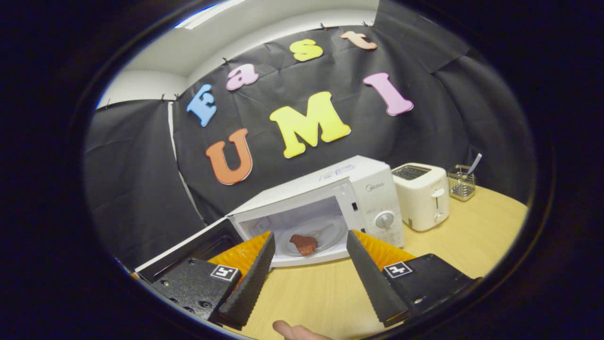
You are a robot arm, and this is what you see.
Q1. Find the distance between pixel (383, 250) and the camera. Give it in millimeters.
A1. 97 mm.

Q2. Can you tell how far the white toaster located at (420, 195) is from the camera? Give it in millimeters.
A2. 289 mm.

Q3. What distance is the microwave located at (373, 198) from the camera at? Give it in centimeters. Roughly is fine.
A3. 27 cm.

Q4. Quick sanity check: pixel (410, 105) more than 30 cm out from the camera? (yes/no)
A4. Yes.

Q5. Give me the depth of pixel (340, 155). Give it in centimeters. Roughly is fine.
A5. 71 cm.

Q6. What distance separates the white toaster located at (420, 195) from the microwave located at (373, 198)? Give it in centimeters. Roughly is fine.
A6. 15 cm.

